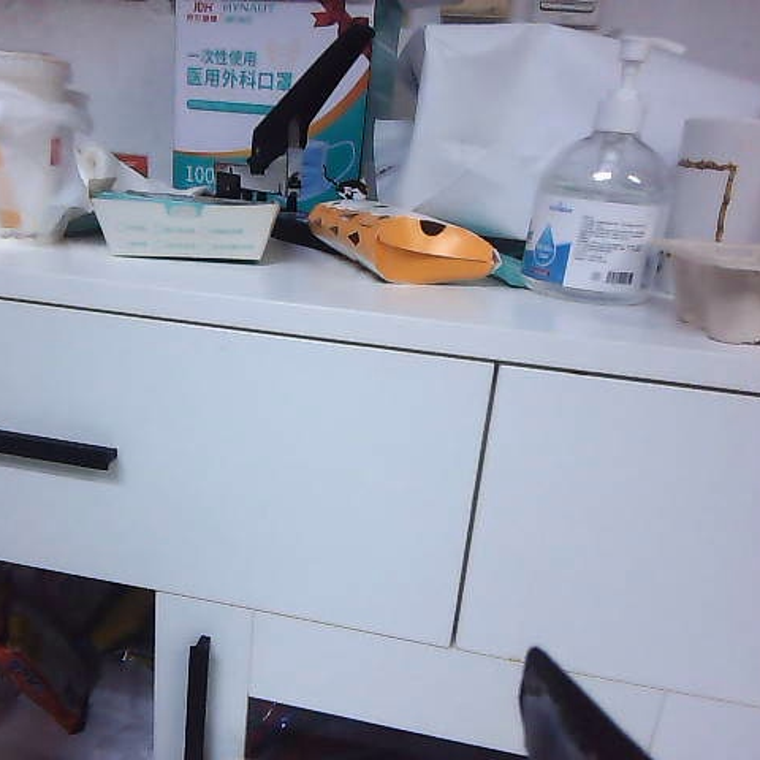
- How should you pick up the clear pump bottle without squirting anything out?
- Grip it around the body and keep it upright, without pressing down on the pump.
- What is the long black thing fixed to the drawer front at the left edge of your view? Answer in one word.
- Handle
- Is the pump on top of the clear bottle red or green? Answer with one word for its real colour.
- White
- Robot, how far are your fingertips from the sanitiser bottle at pixel (x=600, y=197)?
- around 429 millimeters
